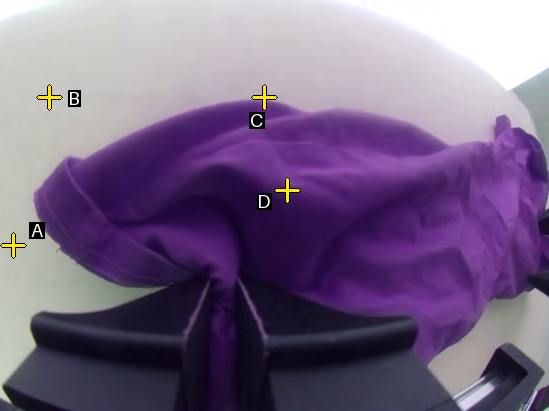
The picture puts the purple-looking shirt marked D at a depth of 11.5 centimetres.
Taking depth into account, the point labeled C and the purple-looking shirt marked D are 6.7 centimetres apart.
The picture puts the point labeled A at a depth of 8.9 centimetres.
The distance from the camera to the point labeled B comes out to 10.7 centimetres.
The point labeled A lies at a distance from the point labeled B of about 9.4 centimetres.
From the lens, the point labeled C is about 14.8 centimetres away.
